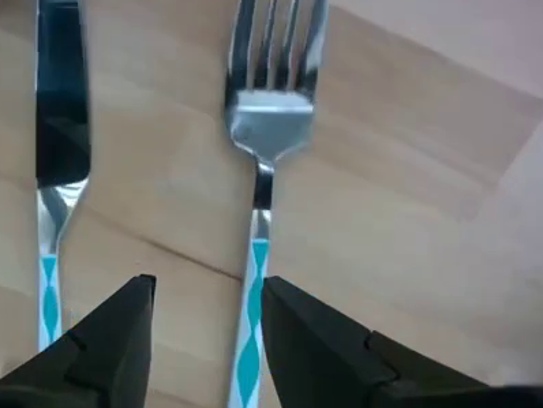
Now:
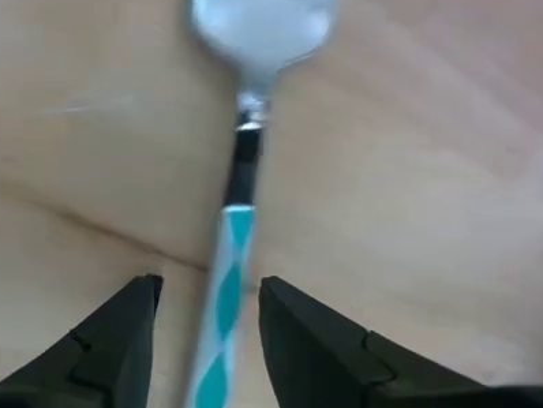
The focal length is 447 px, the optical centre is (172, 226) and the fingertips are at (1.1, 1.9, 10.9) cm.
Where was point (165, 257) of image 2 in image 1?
[217, 272]
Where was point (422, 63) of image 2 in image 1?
[386, 145]
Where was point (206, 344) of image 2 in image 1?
[242, 333]
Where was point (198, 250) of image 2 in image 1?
[237, 268]
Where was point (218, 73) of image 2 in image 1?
[243, 160]
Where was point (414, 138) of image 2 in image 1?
[388, 194]
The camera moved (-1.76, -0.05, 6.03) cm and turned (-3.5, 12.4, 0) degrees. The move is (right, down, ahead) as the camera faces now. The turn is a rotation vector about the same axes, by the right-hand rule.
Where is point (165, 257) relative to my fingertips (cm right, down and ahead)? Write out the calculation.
Same point in image 1: (217, 272)
Lens distortion: small
Corrected for the turn = (217, 272) rotated by (3.5, -12.4, 0) degrees = (120, 244)
Parallax in x = 120 - 165 = -45 px
Pixels from centre = 120 - 172 = -52 px
Depth = (focal length * move right - pixels from centre * move ahead) / parallax = (447 * (-1.76) - (-52) * 6.03) / (-45) = (-786.72 - (-313.56)) / (-45) = -473.16 / (-45) = 10.5 cm
Right of the camera = (x - centre x) * depth / focal length = (165 - 172) * 10.5 / 447 = -0.2 cm
Down from the camera = (y - centre y) * depth / focal length = (257 - 226) * 10.5 / 447 = 0.7 cm
Offset = (right, down, depth) - fingertips = (-0.2, 0.7, 10.5) - (1.1, 1.9, 10.9) = (-1.3, -1.2, -0.4) cm
Would the fingertips close on that exact spot? maybe
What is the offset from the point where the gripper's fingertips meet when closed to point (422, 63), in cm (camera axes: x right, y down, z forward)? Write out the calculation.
Same point in image 1: (386, 145)
Lens distortion: small
Corrected for the turn = (386, 145) rotated by (3.5, -12.4, 0) degrees = (279, 123)
Parallax in x = 279 - 422 = -143 px
Pixels from centre = 279 - 172 = 107 px
Depth = (focal length * move right - pixels from centre * move ahead) / parallax = (447 * (-1.76) - 107 * 6.03) / (-143) = (-786.72 - 645.21) / (-143) = -1431.93 / (-143) = 10.0 cm
Right of the camera = (x - centre x) * depth / focal length = (422 - 172) * 10.0 / 447 = 5.6 cm
Down from the camera = (y - centre y) * depth / focal length = (63 - 226) * 10.0 / 447 = -3.6 cm
Offset = (right, down, depth) - fingertips = (5.6, -3.6, 10.0) - (1.1, 1.9, 10.9) = (4.5, -5.5, -0.9) cm
Would the fingertips close on that exact spot? no
